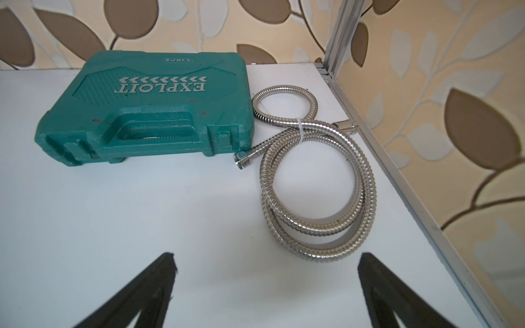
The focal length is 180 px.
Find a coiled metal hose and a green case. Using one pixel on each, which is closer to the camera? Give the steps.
Coiled metal hose: pixel (323, 132), depth ~ 29.3 cm
Green case: pixel (141, 104), depth ~ 24.7 cm
Depths: 24.7 < 29.3
Closer: green case
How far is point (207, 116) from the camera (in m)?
0.24
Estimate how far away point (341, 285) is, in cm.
19.3
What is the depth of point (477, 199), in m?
0.21
